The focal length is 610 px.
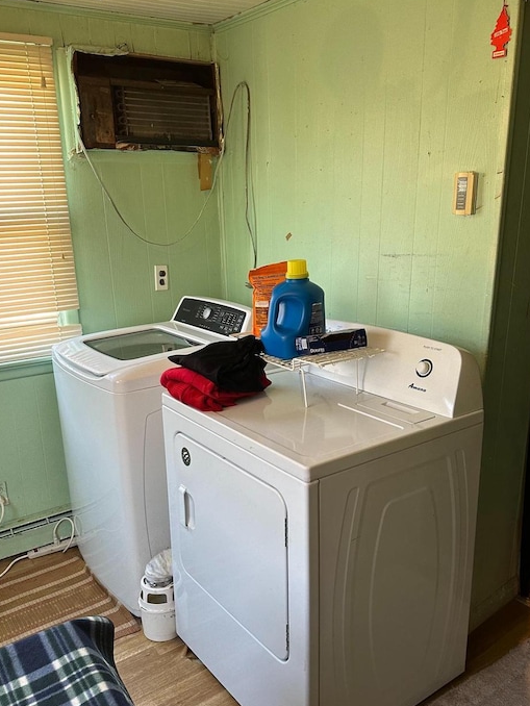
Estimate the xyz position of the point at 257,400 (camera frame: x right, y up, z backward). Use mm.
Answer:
(-22, -144, -1829)

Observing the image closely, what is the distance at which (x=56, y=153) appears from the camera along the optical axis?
2.50 metres

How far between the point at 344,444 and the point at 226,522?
0.45 m

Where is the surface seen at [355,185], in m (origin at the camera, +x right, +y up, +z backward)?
(0.32, 0.59, -2.17)

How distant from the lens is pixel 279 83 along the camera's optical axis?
2.42m

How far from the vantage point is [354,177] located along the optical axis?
2.17 meters

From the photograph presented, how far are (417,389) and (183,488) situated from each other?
0.78 metres

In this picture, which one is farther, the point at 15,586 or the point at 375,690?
the point at 15,586

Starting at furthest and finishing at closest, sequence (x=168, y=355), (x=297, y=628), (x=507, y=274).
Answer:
(x=168, y=355)
(x=507, y=274)
(x=297, y=628)

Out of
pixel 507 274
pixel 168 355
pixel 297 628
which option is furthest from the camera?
pixel 168 355

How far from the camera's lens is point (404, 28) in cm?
191

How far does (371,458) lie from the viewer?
1479 mm

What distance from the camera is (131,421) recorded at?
2.06m

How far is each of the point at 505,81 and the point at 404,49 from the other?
38 centimetres

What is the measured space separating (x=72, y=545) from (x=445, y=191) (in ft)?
7.18

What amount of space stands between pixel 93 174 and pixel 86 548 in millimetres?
1569

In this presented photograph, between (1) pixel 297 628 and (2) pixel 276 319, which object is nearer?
(1) pixel 297 628

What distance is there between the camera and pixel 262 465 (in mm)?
1505

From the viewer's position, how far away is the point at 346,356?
5.77ft

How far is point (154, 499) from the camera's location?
216 cm

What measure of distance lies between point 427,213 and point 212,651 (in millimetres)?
1561

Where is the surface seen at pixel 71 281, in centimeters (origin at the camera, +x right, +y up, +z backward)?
(-82, 30, -261)
